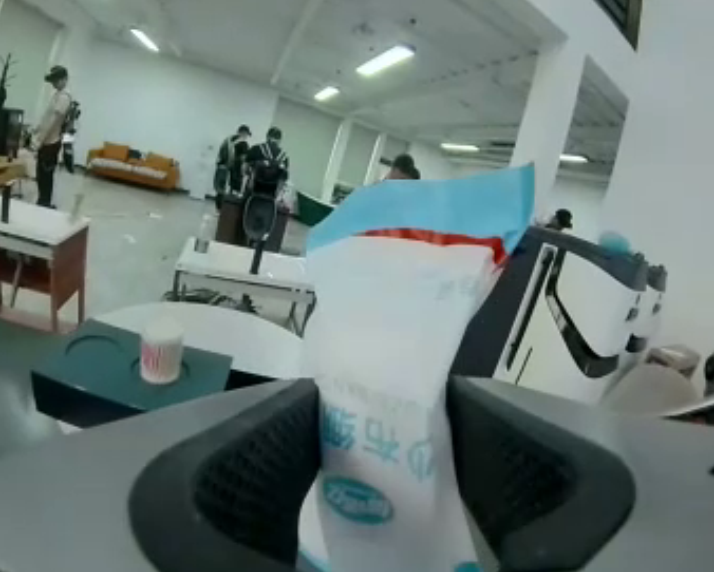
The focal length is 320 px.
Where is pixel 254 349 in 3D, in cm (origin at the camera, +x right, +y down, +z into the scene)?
(-22.3, 14.2, 69.6)

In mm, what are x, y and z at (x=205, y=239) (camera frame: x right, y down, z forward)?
(-694, -196, 1393)

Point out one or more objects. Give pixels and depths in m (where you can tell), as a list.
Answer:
- small white packet (393, 406)
- small white cup (161, 357): 0.405 m

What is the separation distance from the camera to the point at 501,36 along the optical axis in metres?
2.220

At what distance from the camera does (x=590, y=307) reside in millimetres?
1119

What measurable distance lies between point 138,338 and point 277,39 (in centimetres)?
490.5

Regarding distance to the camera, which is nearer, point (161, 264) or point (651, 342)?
point (651, 342)

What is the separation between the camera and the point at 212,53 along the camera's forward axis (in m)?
4.604

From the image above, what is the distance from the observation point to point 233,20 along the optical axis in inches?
130.77

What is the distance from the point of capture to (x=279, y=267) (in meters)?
1.749

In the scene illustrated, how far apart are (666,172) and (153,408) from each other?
3.146 metres

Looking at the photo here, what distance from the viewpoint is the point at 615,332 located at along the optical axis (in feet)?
3.675

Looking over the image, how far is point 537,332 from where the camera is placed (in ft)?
4.193

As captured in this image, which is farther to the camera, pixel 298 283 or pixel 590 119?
pixel 590 119

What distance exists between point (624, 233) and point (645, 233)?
186 mm

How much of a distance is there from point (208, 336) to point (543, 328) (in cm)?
126.3

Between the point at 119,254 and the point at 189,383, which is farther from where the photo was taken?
the point at 119,254

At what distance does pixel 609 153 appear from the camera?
12.637 feet
